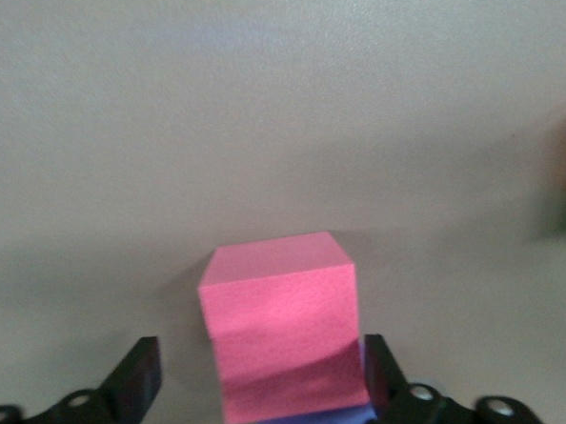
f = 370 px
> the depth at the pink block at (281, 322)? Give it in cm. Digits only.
14.4
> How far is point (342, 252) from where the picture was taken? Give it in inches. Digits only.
6.3
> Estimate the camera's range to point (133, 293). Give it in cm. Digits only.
19.5
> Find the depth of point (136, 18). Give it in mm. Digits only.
165
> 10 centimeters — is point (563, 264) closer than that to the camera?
No
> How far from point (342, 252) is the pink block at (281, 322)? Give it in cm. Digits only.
4.0
